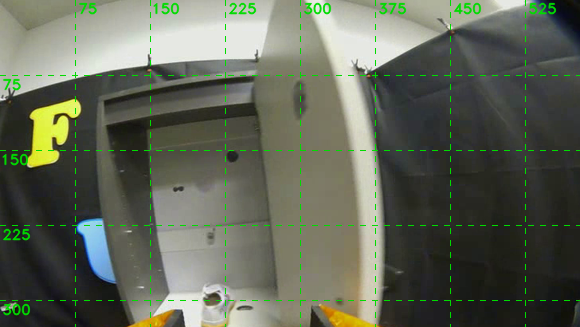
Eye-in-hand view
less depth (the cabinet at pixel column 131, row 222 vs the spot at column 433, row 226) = The cabinet at pixel column 131, row 222.
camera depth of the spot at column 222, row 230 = 72 cm.
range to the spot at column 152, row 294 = 52 cm.
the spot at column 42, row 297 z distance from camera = 53 cm.
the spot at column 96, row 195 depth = 75 cm.
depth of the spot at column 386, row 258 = 108 cm.
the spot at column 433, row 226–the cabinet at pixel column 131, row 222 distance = 101 cm.
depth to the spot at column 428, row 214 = 91 cm.
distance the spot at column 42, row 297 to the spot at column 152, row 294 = 64 cm.
